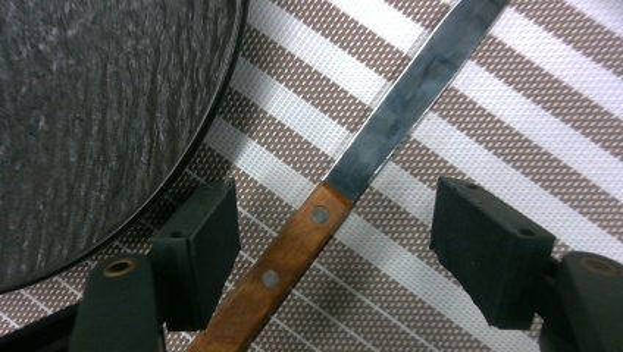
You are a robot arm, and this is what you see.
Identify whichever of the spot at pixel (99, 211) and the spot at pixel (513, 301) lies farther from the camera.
spot at pixel (99, 211)
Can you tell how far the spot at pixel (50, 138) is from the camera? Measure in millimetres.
119
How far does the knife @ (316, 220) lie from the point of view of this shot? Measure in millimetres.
111
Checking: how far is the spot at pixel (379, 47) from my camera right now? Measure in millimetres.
119
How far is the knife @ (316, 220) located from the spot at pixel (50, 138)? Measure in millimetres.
104
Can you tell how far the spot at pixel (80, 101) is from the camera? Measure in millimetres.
119
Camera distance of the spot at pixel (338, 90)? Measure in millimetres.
120
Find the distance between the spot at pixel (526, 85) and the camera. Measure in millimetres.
115
